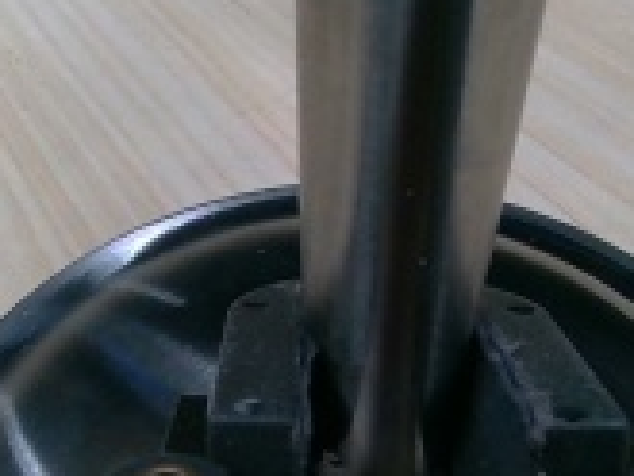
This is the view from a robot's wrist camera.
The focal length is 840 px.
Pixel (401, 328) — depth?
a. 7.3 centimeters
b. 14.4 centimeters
a. 7.3 centimeters
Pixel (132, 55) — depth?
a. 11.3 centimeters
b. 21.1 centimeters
b. 21.1 centimeters
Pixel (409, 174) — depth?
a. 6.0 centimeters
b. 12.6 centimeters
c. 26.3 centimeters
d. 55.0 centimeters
a. 6.0 centimeters
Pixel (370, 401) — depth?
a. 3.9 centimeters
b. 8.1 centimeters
b. 8.1 centimeters
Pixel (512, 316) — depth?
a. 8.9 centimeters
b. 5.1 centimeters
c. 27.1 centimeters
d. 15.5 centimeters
a. 8.9 centimeters
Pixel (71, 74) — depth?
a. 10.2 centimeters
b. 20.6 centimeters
b. 20.6 centimeters
